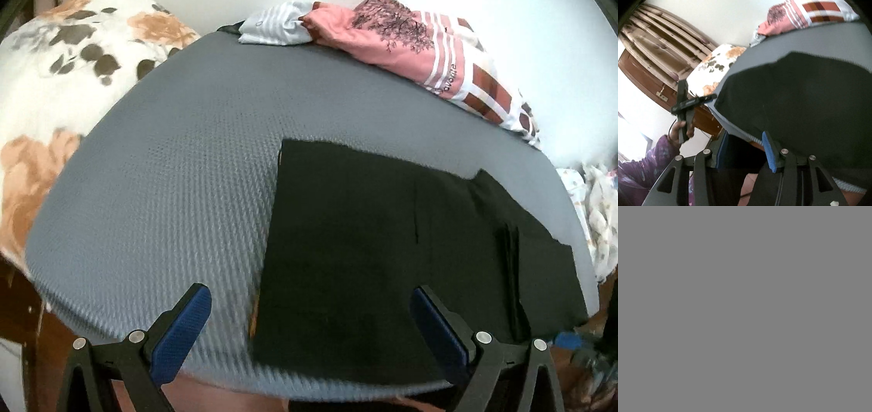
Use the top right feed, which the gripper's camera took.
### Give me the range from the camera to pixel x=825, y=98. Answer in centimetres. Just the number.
11.1

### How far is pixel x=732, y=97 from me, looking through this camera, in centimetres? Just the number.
31.3

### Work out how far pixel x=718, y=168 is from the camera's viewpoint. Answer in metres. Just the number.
0.067

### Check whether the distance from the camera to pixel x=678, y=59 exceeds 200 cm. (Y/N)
N.

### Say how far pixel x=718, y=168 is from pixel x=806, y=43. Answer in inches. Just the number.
14.5

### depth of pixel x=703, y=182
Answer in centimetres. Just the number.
4.6

